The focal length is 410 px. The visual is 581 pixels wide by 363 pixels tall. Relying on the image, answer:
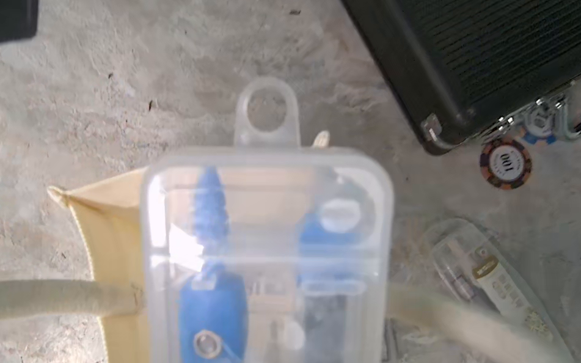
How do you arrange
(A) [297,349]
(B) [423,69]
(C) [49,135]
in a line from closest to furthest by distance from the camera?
(A) [297,349] < (B) [423,69] < (C) [49,135]

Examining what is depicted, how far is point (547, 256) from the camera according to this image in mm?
343

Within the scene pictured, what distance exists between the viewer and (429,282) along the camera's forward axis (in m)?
0.328

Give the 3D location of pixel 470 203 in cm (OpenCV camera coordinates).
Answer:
(14.2, 1.9, 34.7)

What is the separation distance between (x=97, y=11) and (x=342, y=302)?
0.371 metres

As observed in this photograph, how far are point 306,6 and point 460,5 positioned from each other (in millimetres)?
123

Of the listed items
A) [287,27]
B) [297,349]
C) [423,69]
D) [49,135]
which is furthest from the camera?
[287,27]

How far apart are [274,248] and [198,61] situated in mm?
311

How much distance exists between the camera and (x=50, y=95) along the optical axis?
13.24 inches

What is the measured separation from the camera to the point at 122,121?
336mm

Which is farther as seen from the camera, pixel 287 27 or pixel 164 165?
pixel 287 27

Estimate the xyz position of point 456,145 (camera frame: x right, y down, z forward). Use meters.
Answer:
(0.116, -0.022, 0.309)

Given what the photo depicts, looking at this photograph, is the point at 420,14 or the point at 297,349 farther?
the point at 420,14

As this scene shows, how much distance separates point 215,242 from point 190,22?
32.9cm

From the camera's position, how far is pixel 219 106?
1.136 feet

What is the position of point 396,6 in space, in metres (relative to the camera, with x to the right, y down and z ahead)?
(0.072, -0.112, 0.308)

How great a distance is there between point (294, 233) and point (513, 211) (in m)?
0.329

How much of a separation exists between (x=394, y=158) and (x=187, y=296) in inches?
11.72

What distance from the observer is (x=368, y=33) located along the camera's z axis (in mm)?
350

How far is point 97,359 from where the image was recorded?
0.290 m

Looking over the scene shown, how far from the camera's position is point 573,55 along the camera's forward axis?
12.20 inches

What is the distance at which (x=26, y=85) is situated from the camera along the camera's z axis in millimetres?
337

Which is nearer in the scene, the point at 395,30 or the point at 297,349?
the point at 297,349
